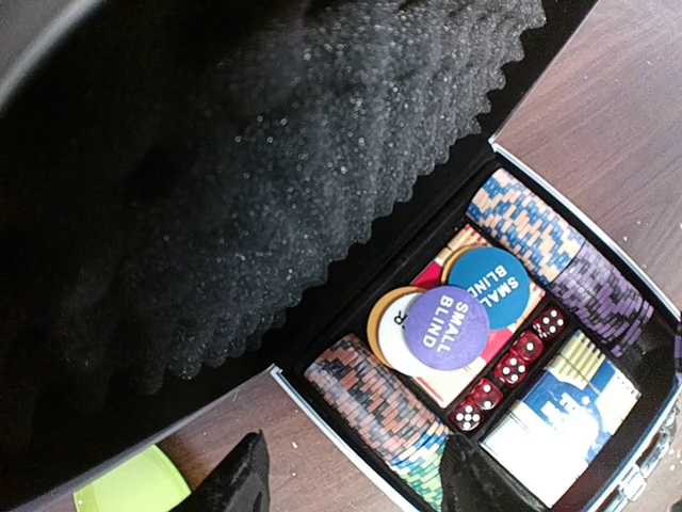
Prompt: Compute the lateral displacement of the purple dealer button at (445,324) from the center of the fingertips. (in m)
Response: right by 0.050m

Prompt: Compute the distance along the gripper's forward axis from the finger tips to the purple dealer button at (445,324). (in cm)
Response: ~9.6cm

